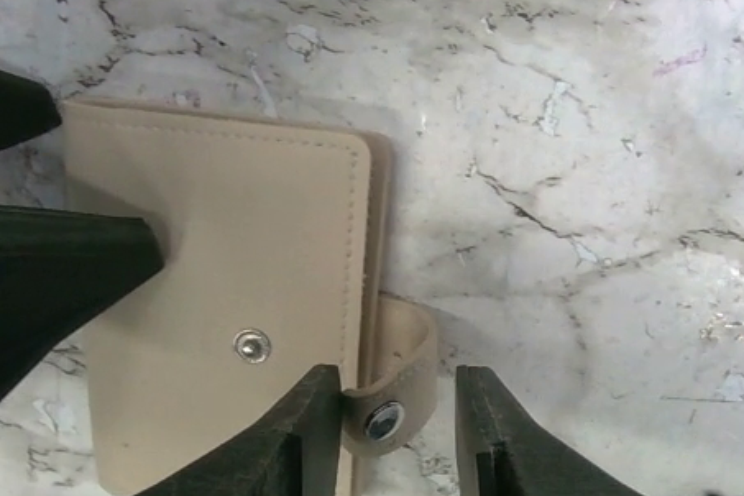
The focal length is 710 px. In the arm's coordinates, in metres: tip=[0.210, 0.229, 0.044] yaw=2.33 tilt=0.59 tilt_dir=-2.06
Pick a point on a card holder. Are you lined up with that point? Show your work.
Card holder: pixel (255, 192)
Going straight down, the gripper lands at: (419, 345)
Gap right in the picture ≈ -0.038 m
Gap up in the picture ≈ 0.034 m
Picture right, in the arm's axes = (cos(yaw), sin(yaw)) = (cos(2.33), sin(2.33)) = (-0.688, 0.725)
Picture up, in the arm's axes = (-sin(yaw), cos(yaw)) = (-0.725, -0.688)
Move = gap right · picture right + gap up · picture up = -0.038 · (-0.688, 0.725) + 0.034 · (-0.725, -0.688) = (0.001, -0.051) m
New position = tip + move = (0.210, 0.229) + (0.001, -0.051) = (0.211, 0.178) m
Distance to move = √(0.001² + (-0.051)²) = 0.051 m
Lined up (within 0.02 m)? 0.051 ≥ 0.02, so no
